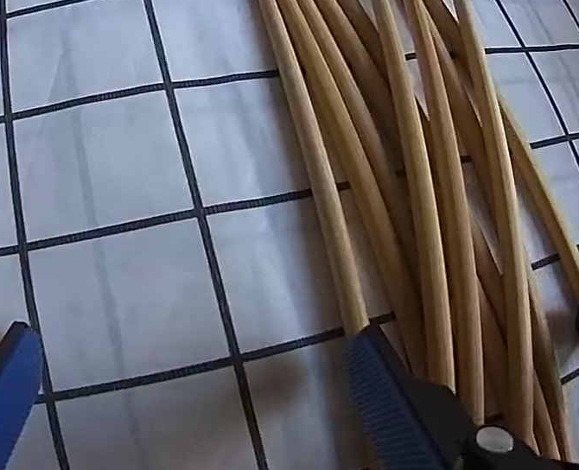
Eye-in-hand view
What's nearer the camera in this picture, the spot at pixel (460, 9) or the spot at pixel (141, 172)?
=> The spot at pixel (141, 172).
Please report the distance between the lens and the spot at pixel (3, 169). A rough figure will do. Don't use digits.
=> Thirteen centimetres.
Work out how much farther the spot at pixel (491, 118) lies from the camera than the spot at pixel (92, 261) does. A rough figure will do. Don't use digits.
=> Three centimetres.
